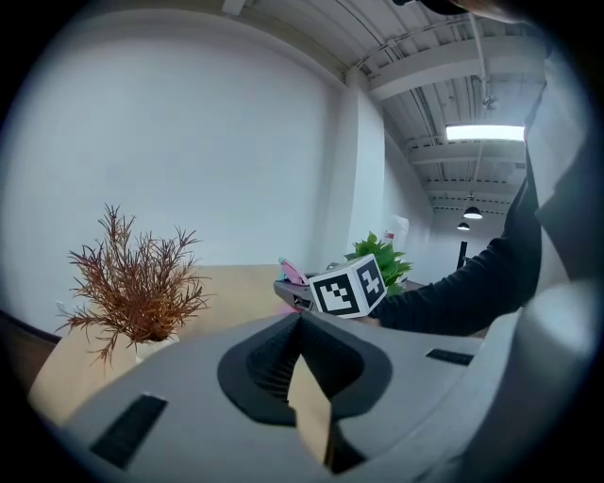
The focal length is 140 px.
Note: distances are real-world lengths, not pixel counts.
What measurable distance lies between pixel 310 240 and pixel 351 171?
69.9 centimetres

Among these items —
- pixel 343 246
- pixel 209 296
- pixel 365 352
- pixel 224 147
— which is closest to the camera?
pixel 365 352

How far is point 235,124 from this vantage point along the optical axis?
0.67 meters

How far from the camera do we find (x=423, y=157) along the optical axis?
8.028ft

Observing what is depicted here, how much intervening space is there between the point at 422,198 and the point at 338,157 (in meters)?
3.86

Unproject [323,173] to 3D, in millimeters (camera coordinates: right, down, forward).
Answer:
(175, -591, 1159)

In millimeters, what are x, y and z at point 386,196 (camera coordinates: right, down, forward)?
(1331, -710, 2032)

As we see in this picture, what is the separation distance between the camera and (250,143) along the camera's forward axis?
75.9cm

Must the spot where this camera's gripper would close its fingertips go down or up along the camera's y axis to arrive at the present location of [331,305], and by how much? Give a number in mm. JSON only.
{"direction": "down", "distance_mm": 32}

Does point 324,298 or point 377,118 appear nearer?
point 324,298

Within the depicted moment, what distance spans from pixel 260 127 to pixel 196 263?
939mm

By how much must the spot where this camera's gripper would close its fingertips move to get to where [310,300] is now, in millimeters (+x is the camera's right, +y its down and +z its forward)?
(4, 40, 102)

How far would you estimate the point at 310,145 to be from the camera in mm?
1026

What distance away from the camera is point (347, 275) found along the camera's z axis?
0.547 feet

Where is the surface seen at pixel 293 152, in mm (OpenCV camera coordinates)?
(-73, -654, 947)

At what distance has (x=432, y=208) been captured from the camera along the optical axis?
3938 millimetres

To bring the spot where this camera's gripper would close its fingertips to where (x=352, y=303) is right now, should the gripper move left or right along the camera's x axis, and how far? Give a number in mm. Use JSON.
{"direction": "right", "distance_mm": 54}

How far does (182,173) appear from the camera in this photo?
0.58 m

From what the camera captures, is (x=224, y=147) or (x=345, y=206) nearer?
(x=224, y=147)

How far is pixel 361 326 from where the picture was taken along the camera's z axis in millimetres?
76

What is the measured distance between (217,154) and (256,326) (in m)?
0.92

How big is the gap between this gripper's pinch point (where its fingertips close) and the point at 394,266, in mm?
393

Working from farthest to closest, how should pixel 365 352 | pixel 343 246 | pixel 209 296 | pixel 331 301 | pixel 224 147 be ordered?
1. pixel 343 246
2. pixel 224 147
3. pixel 209 296
4. pixel 331 301
5. pixel 365 352

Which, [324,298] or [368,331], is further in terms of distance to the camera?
[324,298]

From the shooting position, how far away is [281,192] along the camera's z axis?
0.95 m

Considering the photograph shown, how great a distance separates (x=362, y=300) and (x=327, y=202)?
1175 millimetres

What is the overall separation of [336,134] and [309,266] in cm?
131.0
